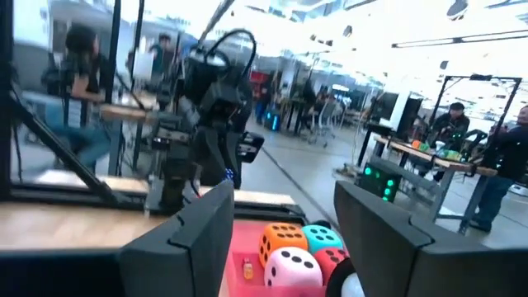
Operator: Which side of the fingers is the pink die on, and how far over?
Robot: 3.8 cm right.
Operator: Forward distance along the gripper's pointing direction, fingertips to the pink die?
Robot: 24.7 cm.
